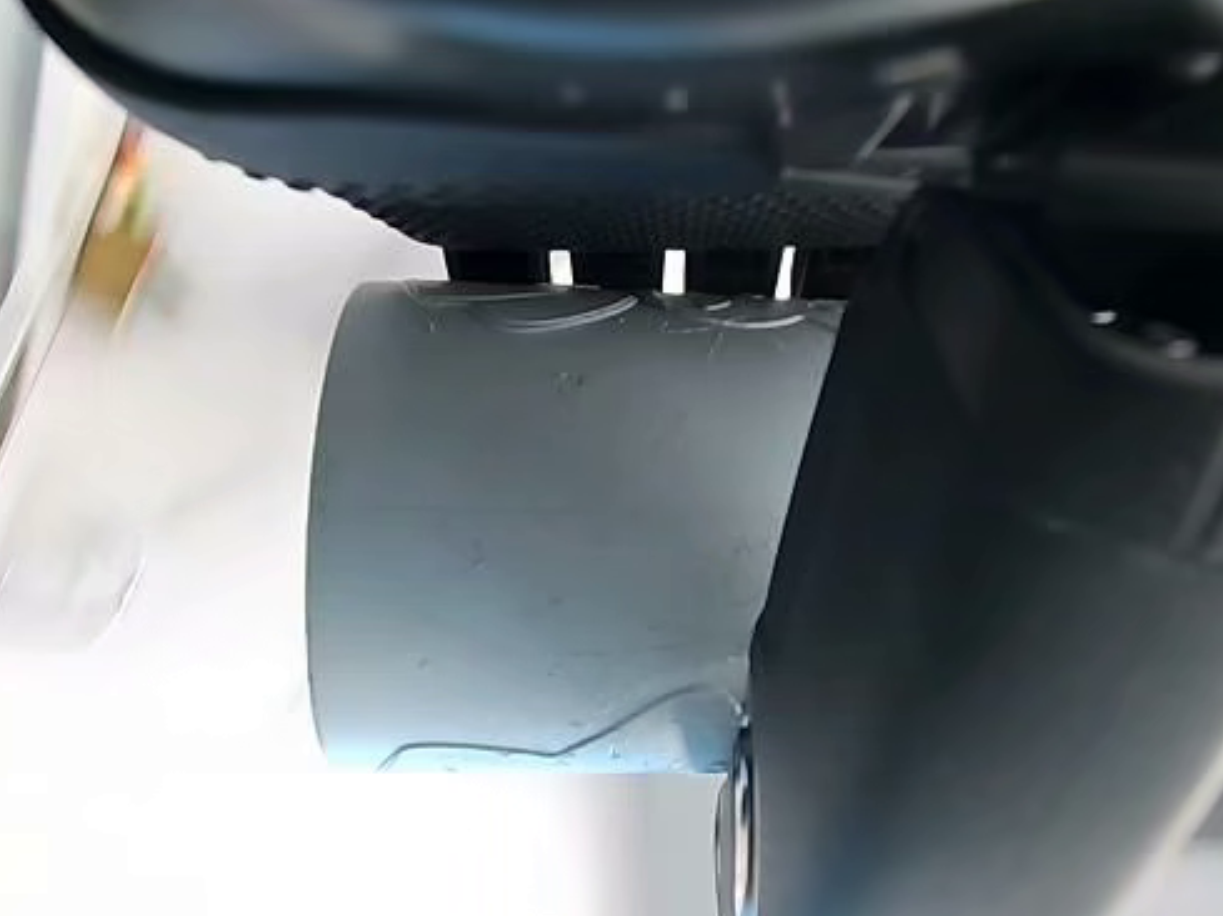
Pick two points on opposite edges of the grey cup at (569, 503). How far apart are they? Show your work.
Real size ≈ 5.8 cm
Endpoints: (556, 763), (581, 288)
Size in the image = √((581 − 556)² + (763 − 288)²) = 476 px
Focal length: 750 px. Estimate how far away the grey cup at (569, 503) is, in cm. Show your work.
Distance from the camera = focal length × real size ÷ size in the image = 750 × 5.8 ÷ 476 = 9.1 cm
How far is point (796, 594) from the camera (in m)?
0.066
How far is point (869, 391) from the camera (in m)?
0.056
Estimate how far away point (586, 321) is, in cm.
9.2
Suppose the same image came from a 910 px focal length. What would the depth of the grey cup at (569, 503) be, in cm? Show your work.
Distance from the camera = focal length × real size ÷ size in the image = 910 × 5.8 ÷ 476 = 11.1 cm
